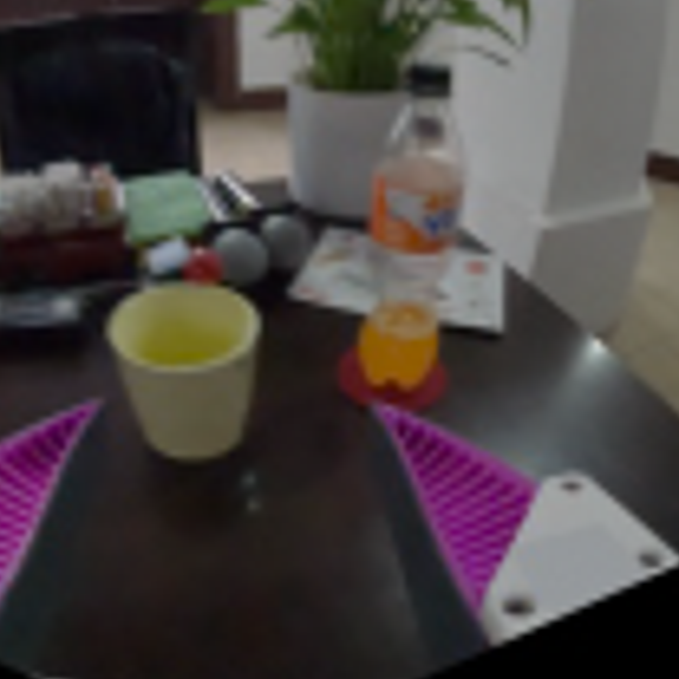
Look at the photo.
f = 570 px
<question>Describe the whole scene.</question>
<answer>A gripper with purple ribbed fingers reaches over a dark, shiny table holding a yellow container, a partly orange bottle and a cluster of small items. A green plant in a white pot stands behind them. A dark chair and a white column are in the background.</answer>
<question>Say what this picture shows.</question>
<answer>It shows a dark tabletop with a pale yellow cup-like container, a clear bottle with an orange label and various small items, seen between purple gripper fingers.</answer>
<question>depth check: the dark chair @ (94, 107) beyond the spot at pixel (532, 316)?</question>
<answer>Yes</answer>
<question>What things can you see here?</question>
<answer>I can see a yellow cup or pot, a bottle with an orange label, a potted plant, a red coaster, two grey balls, papers, a dark chair and a dark table.</answer>
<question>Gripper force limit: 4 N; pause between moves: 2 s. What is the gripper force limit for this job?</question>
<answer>The gripper force limit is 4 N.</answer>
